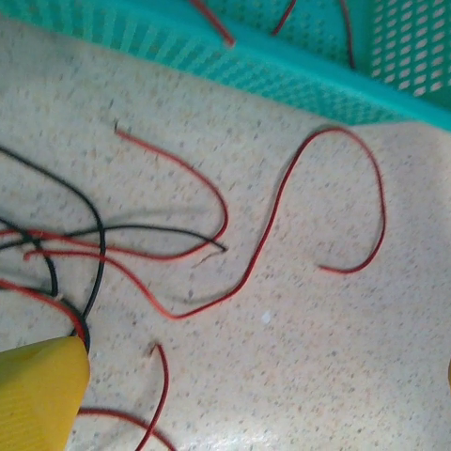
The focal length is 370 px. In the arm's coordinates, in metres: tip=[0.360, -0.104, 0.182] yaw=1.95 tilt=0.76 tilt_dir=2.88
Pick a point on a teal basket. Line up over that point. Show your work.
Teal basket: pixel (424, 52)
Going straight down, the gripper lands at: (142, 301)
Error right in the image ≈ 0.199 m
Error up in the image ≈ 0.195 m
Image right, in the arm's axes = (cos(yaw), sin(yaw)) = (cos(1.95), sin(1.95)) = (-0.370, 0.929)
Image up, in the arm's axes = (-sin(yaw), cos(yaw)) = (-0.929, -0.370)
Move = error right × image right + error up × image up = 0.199 × (-0.370, 0.929) + 0.195 × (-0.929, -0.370) = (-0.255, 0.113) m
Target = tip + move = (0.360, -0.104) + (-0.255, 0.113) = (0.105, 0.009) m
Distance to move = √((-0.255)² + 0.113²) = 0.279 m
Lined up to begin with (within 0.02 m)? 0.279 ≥ 0.02, so no
